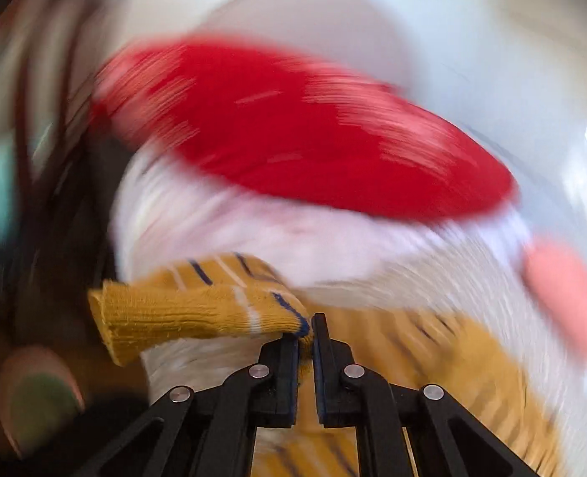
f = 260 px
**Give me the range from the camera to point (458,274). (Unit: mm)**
It's roughly 355 mm from the lens.

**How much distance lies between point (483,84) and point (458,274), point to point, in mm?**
Around 2129 mm.

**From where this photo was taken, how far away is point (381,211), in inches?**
It's roughly 17.1 in from the lens.

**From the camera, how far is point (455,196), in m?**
Its depth is about 0.460 m.

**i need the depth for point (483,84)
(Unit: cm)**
139.0 cm.

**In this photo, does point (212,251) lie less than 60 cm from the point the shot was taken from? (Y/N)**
Y

